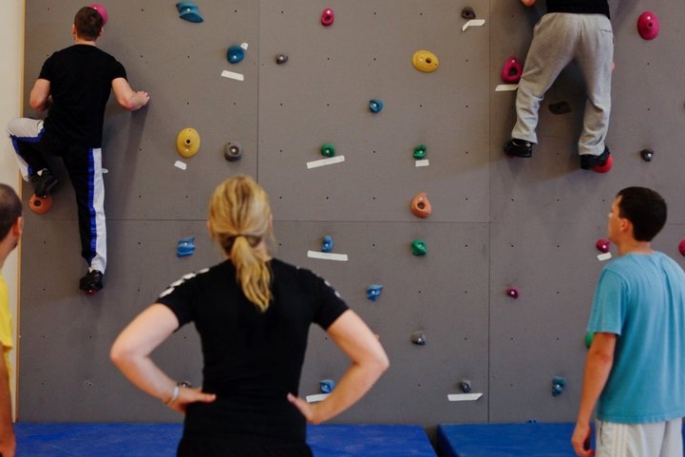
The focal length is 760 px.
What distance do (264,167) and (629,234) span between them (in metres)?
2.33

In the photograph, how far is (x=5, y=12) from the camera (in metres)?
4.42

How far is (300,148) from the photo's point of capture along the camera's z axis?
4.37 metres

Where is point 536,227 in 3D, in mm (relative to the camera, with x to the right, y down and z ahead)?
(1127, -6, 4391)

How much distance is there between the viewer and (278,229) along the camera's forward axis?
173 inches

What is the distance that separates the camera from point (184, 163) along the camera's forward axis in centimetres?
436

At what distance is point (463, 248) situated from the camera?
438 centimetres

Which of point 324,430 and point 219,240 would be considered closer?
point 219,240

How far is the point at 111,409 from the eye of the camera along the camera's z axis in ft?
14.3

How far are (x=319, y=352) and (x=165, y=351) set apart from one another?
873 mm

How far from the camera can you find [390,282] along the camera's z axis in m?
4.38

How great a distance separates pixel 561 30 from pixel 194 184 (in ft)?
7.27

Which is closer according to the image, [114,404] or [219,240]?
[219,240]

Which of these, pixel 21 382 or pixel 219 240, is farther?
pixel 21 382

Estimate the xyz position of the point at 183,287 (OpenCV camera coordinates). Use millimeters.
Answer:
(-424, 157, 2044)

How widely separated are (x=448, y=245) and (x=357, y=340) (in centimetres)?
237

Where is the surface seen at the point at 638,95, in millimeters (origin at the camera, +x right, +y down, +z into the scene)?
(1742, -781, 4406)

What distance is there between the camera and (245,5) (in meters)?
4.36

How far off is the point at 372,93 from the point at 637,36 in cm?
160

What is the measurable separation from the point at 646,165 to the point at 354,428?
7.43ft

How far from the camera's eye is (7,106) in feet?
14.5
